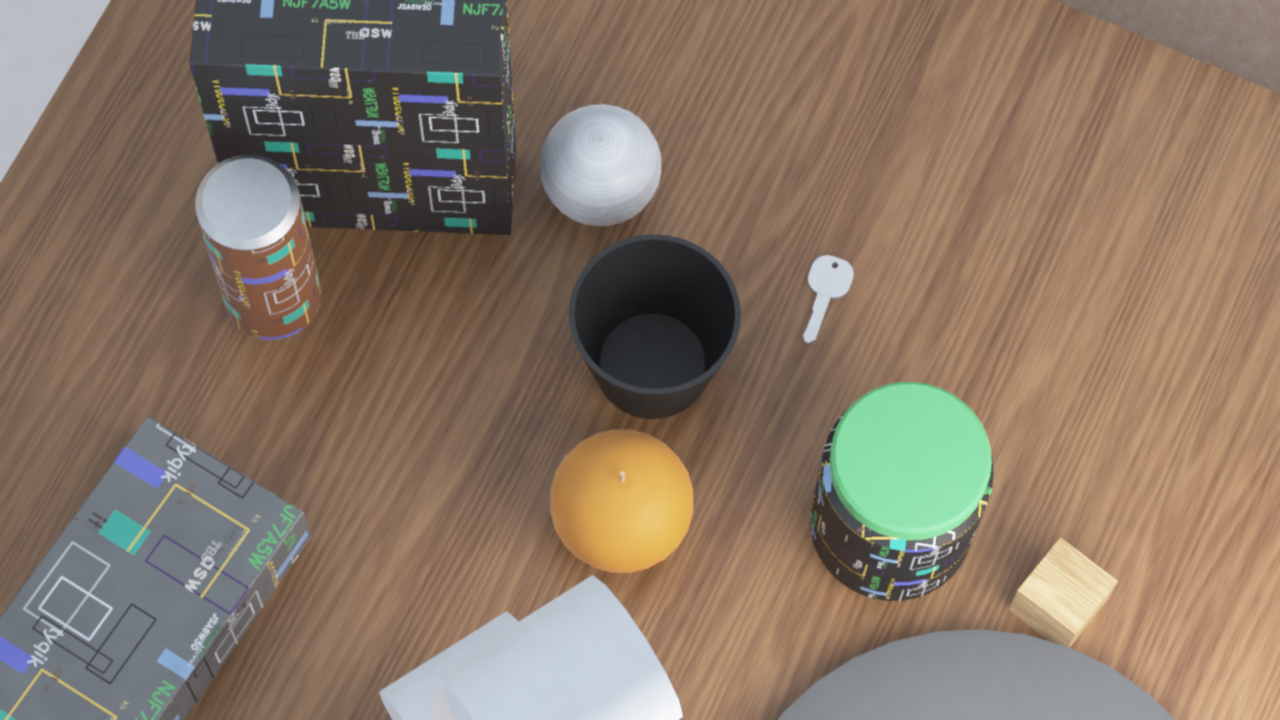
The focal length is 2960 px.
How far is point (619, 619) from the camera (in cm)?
109.7
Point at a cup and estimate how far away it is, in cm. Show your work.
Pixel: (654, 322)
Edges: (601, 389), (701, 248)
Span in pixels = sqrt((701 - 601)^2 + (389 - 248)^2) = 173 px
Real span: about 9.3 cm
Distance from the camera = focal length * real span / span in pixels = 2960 * 9.3 / 173 = 159.1 cm
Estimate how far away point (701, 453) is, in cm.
160.0
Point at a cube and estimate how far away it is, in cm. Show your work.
Pixel: (1062, 594)
Edges: (1035, 630), (1089, 560)
Span in pixels = sqrt((1089 - 1035)^2 + (630 - 560)^2) = 88 px
Real span: about 4.8 cm
Distance from the camera = focal length * real span / span in pixels = 2960 * 4.8 / 88 = 161.5 cm
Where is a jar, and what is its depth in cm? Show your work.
Pixel: (901, 491)
Edges: (820, 464), (980, 518)
Span in pixels = sqrt((980 - 820)^2 + (518 - 464)^2) = 169 px
Real span: about 8.5 cm
Distance from the camera = focal length * real span / span in pixels = 2960 * 8.5 / 169 = 148.9 cm
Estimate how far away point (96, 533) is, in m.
1.53
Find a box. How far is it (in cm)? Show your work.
Pixel: (367, 106)
Edges: (204, 117), (513, 117)
Span in pixels = 513 - 204 = 309 px
Real span: about 15.8 cm
Distance from the camera = focal length * real span / span in pixels = 2960 * 15.8 / 309 = 151.4 cm
